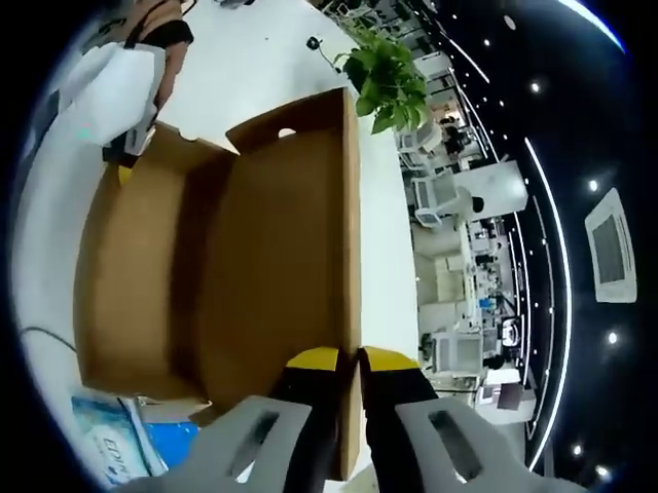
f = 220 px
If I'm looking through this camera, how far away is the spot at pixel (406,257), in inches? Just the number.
33.1

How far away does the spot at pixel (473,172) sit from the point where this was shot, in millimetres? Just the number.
4623

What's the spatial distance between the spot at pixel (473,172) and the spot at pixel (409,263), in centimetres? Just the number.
529.6

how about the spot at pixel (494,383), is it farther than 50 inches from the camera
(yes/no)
yes

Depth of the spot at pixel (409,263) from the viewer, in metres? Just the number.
0.861

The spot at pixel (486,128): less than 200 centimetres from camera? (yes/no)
no

